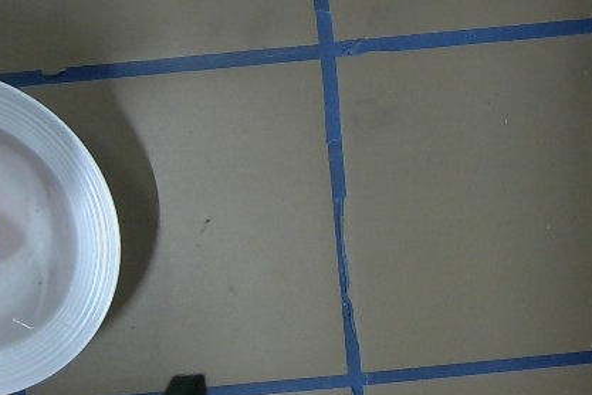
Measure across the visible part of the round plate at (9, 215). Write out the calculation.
Real span ≈ 20.8 cm
Endpoints: (9, 87), (9, 392)
Apparent span = 392 − 87 = 305 px
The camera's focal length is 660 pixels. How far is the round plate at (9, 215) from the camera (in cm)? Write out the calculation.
Depth = focal length × real span / apparent span = 660 × 20.8 / 305 = 45.0 cm
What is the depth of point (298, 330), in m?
0.476
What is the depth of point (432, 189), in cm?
46.1
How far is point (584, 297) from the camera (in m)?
0.478
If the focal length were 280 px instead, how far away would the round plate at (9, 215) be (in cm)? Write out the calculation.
Depth = focal length × real span / apparent span = 280 × 20.8 / 305 = 19.1 cm
